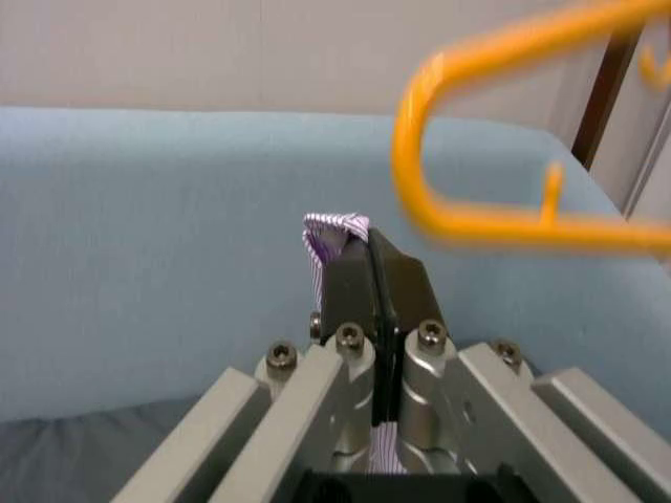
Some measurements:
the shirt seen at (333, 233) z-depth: 144 mm
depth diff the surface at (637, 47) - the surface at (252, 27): 267 mm
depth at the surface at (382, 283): 112 mm
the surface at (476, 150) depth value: 675 mm
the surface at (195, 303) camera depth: 597 mm
